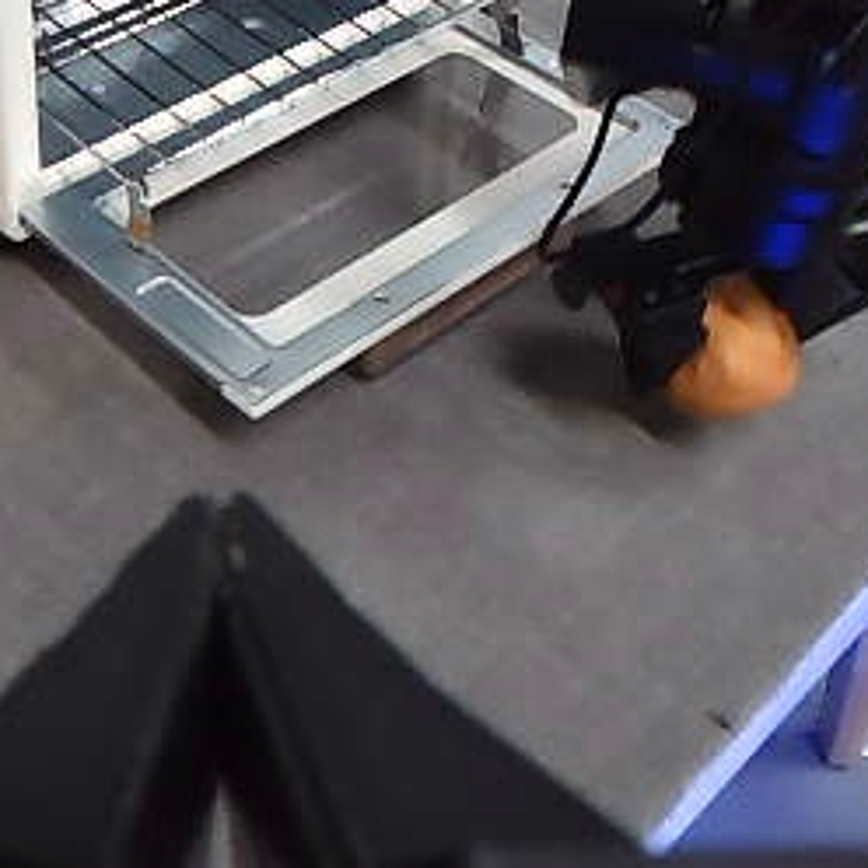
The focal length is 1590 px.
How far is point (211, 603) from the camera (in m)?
0.108
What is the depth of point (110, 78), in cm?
80.3
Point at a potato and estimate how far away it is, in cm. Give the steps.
Location: (736, 362)
Opposite edges: (716, 418), (769, 299)
Span in pixels = √((769 - 716)² + (418 - 299)²) = 130 px
Real span ≈ 5.3 cm
Distance from the camera = focal length × real span / span in pixels = 1590 × 5.3 / 130 = 64.8 cm
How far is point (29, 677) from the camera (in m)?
0.098
